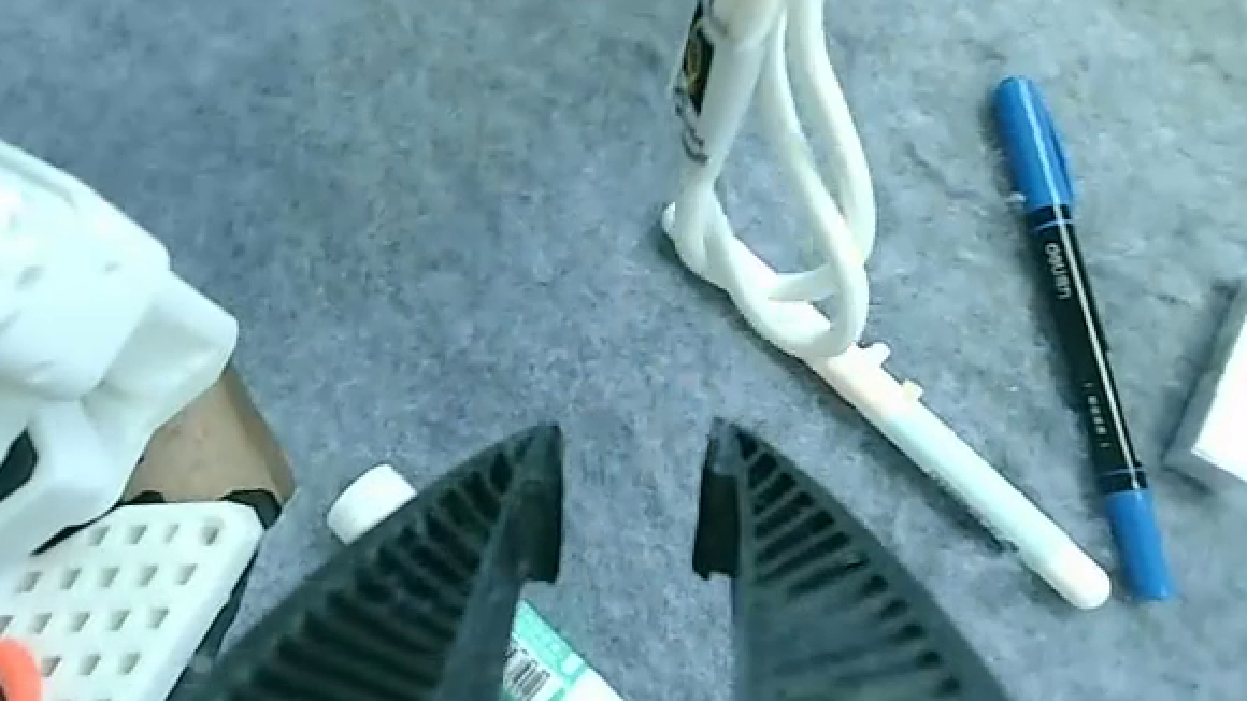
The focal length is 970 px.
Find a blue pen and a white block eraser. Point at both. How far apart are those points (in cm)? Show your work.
Blue pen: at (1069, 315), depth: about 24.8 cm
White block eraser: at (1235, 379), depth: about 23.4 cm
Offset in the image plane: about 3.7 cm
Depth offset = 24.8 - 23.4 = 1.4 cm
Total distance = sqrt(offset in the image plane^2 + depth offset^2) = sqrt(3.7^2 + 1.4^2) = 4.0 cm
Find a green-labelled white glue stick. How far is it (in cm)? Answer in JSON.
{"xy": [560, 697], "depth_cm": 20.9}
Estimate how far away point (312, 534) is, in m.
0.238
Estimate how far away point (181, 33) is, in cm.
28.8
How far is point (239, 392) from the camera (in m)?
0.249
